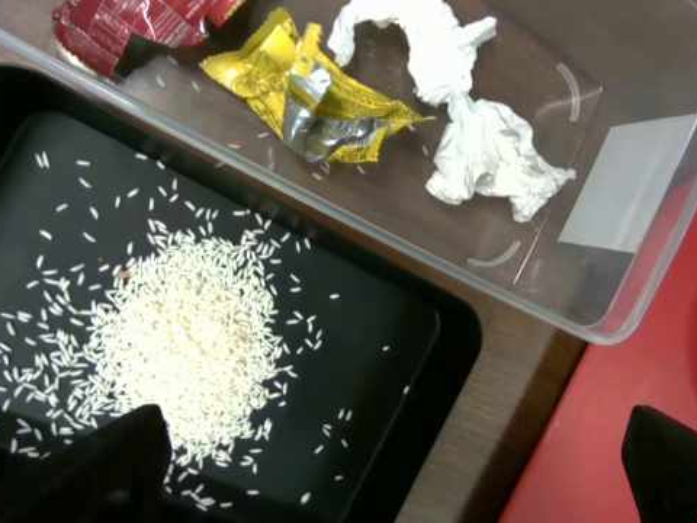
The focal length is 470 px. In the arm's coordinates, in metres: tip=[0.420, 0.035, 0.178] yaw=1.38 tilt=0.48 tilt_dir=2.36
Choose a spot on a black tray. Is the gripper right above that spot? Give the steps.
Black tray: at (10, 115)
Spot straight below the gripper: (309, 302)
Gap right in the picture ≈ -0.140 m
Gap up in the picture ≈ 0.094 m
Picture right, in the arm's axes = (cos(yaw), sin(yaw)) = (cos(1.38), sin(1.38)) = (0.190, 0.982)
Picture up, in the arm's axes = (-sin(yaw), cos(yaw)) = (-0.982, 0.190)
Move = gap right × picture right + gap up × picture up = -0.140 × (0.190, 0.982) + 0.094 × (-0.982, 0.190) = (-0.119, -0.120) m
New position = tip + move = (0.420, 0.035) + (-0.119, -0.120) = (0.301, -0.085) m
Length of the move = √((-0.119)² + (-0.120)²) = 0.169 m
Lined up (within 0.02 m)? 0.169 ≥ 0.02, so no
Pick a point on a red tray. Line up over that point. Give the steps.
Red tray: at (646, 371)
Spot straight below the gripper: (309, 302)
Gap right in the picture ≈ 0.249 m
Gap up in the picture ≈ -0.060 m
Picture right, in the arm's axes = (cos(yaw), sin(yaw)) = (cos(1.38), sin(1.38)) = (0.190, 0.982)
Picture up, in the arm's axes = (-sin(yaw), cos(yaw)) = (-0.982, 0.190)
Move = gap right × picture right + gap up × picture up = 0.249 × (0.190, 0.982) + (-0.060) × (-0.982, 0.190) = (0.106, 0.233) m
New position = tip + move = (0.420, 0.035) + (0.106, 0.233) = (0.526, 0.268) m
Length of the move = √(0.106² + 0.233²) = 0.256 m
Lined up to begin with (within 0.02 m)? 0.256 ≥ 0.02, so no
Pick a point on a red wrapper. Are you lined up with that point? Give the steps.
Red wrapper: at (98, 23)
Spot straight below the gripper: (309, 302)
Gap right in the picture ≈ -0.099 m
Gap up in the picture ≈ 0.136 m
Picture right, in the arm's axes = (cos(yaw), sin(yaw)) = (cos(1.38), sin(1.38)) = (0.190, 0.982)
Picture up, in the arm's axes = (-sin(yaw), cos(yaw)) = (-0.982, 0.190)
Move = gap right × picture right + gap up × picture up = -0.099 × (0.190, 0.982) + 0.136 × (-0.982, 0.190) = (-0.152, -0.071) m
New position = tip + move = (0.420, 0.035) + (-0.152, -0.071) = (0.268, -0.036) m
Length of the move = √((-0.152)² + (-0.071)²) = 0.168 m
Lined up (within 0.02 m)? 0.168 ≥ 0.02, so no
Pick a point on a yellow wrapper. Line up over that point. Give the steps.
Yellow wrapper: at (251, 70)
Spot straight below the gripper: (309, 302)
Gap right in the picture ≈ -0.031 m
Gap up in the picture ≈ 0.125 m
Picture right, in the arm's axes = (cos(yaw), sin(yaw)) = (cos(1.38), sin(1.38)) = (0.190, 0.982)
Picture up, in the arm's axes = (-sin(yaw), cos(yaw)) = (-0.982, 0.190)
Move = gap right × picture right + gap up × picture up = -0.031 × (0.190, 0.982) + 0.125 × (-0.982, 0.190) = (-0.129, -0.007) m
New position = tip + move = (0.420, 0.035) + (-0.129, -0.007) = (0.291, 0.028) m
Length of the move = √((-0.129)² + (-0.007)²) = 0.129 m
Lined up to begin with (within 0.02 m)? 0.129 ≥ 0.02, so no
